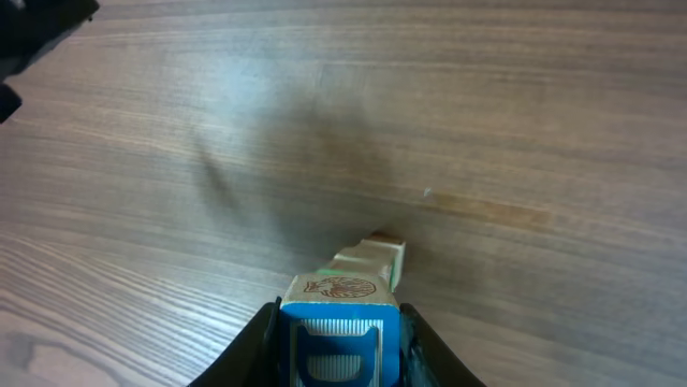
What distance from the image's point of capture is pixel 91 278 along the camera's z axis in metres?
0.364

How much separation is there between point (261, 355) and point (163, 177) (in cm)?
31.5

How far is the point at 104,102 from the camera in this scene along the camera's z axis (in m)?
0.359

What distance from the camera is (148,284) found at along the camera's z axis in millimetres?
344

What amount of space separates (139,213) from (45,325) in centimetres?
18.0

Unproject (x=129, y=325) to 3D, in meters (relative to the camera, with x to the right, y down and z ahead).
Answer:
(-0.214, 0.135, 0.351)

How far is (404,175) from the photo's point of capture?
0.278 m

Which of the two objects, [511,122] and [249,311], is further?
[249,311]

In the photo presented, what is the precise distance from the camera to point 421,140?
0.274m

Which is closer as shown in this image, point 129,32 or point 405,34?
point 405,34

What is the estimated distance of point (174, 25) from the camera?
33.6cm

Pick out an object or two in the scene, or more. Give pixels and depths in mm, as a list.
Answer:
- blue-faced pale wooden cube (337, 289): 91 mm

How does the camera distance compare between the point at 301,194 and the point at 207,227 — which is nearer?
the point at 301,194

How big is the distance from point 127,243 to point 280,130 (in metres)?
0.200

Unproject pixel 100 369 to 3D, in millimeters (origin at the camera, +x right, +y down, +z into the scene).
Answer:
(-252, 186, 362)

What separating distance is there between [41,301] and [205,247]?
22.4cm

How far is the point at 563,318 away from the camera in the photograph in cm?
24.8

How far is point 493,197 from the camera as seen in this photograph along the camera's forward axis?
260 millimetres
